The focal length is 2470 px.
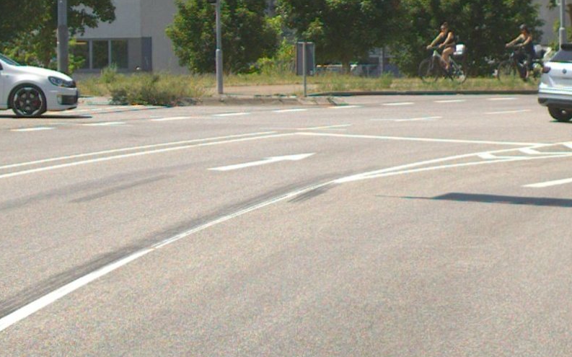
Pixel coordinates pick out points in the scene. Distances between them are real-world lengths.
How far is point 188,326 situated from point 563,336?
2.13 meters

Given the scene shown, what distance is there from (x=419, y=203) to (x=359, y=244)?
560 centimetres

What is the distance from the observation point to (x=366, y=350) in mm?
13201

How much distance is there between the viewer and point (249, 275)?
17.3 meters

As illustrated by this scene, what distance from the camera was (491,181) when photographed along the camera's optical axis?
30305 mm

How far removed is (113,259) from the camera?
60.3 ft

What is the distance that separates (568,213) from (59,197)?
17.0 ft

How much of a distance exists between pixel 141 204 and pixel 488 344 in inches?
435

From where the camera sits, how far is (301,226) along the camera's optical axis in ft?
73.3

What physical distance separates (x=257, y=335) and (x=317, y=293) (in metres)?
2.45

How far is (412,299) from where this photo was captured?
1591 cm

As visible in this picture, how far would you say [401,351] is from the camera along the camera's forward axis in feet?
43.4

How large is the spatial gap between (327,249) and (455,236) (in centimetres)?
201

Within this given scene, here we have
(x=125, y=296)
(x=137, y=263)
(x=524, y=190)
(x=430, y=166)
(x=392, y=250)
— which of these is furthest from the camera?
(x=430, y=166)

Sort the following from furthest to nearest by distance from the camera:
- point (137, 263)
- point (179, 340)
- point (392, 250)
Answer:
point (392, 250), point (137, 263), point (179, 340)

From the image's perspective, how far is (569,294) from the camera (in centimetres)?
1638

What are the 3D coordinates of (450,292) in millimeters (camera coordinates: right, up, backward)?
(1082, -744, -16324)

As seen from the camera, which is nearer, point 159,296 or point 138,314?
point 138,314

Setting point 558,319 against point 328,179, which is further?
point 328,179

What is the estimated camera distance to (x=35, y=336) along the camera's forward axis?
533 inches

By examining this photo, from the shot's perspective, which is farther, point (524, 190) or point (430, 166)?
point (430, 166)

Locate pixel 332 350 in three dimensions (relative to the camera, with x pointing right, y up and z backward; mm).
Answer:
(248, -909, -13225)

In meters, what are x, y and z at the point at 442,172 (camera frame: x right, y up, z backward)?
(1.99, 0.07, -31.52)
